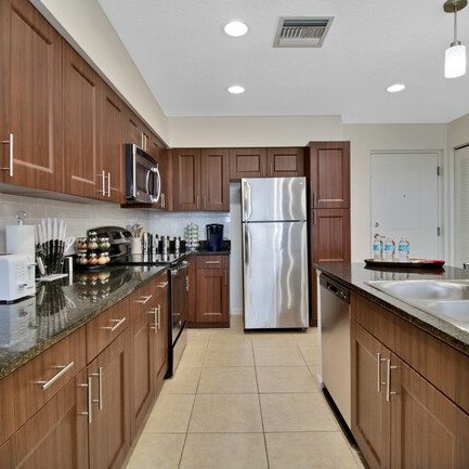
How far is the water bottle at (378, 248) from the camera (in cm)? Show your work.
Opposite edges: (378, 233), (377, 260)
Physical size ≈ 19.7 cm
Size in the image = √((378 - 377)² + (260 - 233)²) = 27 px
Focal length ≈ 330 px
Depth = focal length × physical size / size in the image = 330 × 19.7 / 27 = 240.8 cm
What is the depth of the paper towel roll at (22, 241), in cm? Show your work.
Opposite edges: (33, 225), (33, 262)
Physical size ≈ 17.0 cm
Size in the image = 262 - 225 = 37 px
Depth = focal length × physical size / size in the image = 330 × 17.0 / 37 = 151.6 cm
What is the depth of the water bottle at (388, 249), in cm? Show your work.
Opposite edges: (389, 237), (388, 261)
Physical size ≈ 17.6 cm
Size in the image = √((389 - 388)² + (261 - 237)²) = 24 px
Depth = focal length × physical size / size in the image = 330 × 17.6 / 24 = 242.0 cm
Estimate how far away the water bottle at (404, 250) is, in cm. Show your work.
Opposite edges: (403, 237), (403, 261)
Physical size ≈ 18.1 cm
Size in the image = 261 - 237 = 24 px
Depth = focal length × physical size / size in the image = 330 × 18.1 / 24 = 248.9 cm
